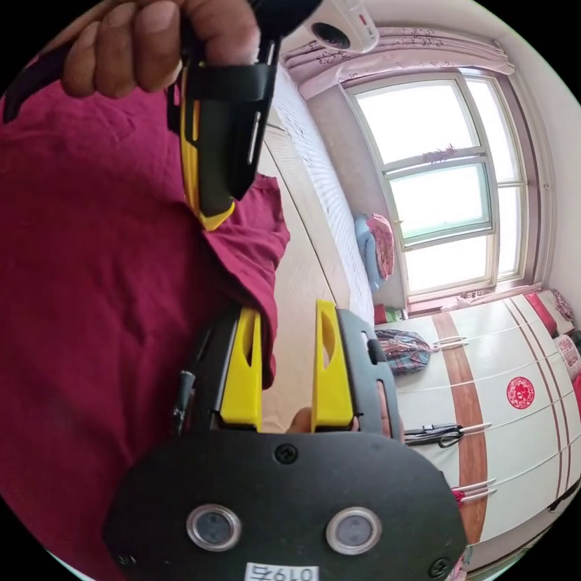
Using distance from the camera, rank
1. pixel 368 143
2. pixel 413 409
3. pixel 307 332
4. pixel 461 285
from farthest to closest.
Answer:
pixel 461 285
pixel 368 143
pixel 413 409
pixel 307 332

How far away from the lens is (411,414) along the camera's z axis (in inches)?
76.91

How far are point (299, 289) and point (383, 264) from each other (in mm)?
2471

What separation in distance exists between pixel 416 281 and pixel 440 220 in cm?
134.6

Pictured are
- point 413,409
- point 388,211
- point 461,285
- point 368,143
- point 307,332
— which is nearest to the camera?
point 307,332

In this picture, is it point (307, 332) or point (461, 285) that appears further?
point (461, 285)

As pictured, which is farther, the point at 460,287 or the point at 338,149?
the point at 460,287

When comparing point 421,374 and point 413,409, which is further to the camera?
point 421,374

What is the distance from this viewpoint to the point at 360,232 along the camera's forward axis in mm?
2401

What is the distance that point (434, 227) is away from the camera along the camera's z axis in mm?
2998

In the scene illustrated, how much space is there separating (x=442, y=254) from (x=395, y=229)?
4.292ft

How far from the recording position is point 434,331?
9.197ft

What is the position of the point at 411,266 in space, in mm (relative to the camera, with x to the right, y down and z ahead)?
(2427, -510, 3510)

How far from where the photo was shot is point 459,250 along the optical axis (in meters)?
3.06

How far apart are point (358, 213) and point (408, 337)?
207.9 centimetres

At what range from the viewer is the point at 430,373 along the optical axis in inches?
88.66

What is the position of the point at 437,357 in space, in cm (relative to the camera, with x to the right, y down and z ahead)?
(225.8, 98.1, 238.3)

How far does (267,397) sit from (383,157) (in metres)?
3.63

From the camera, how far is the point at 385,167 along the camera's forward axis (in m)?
2.64

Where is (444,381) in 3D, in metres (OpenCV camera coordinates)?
(2.163, 1.235, 2.050)

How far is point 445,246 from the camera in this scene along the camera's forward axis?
10.173ft

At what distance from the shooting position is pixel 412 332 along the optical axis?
2809 mm

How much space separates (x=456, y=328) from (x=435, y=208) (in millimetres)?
2160
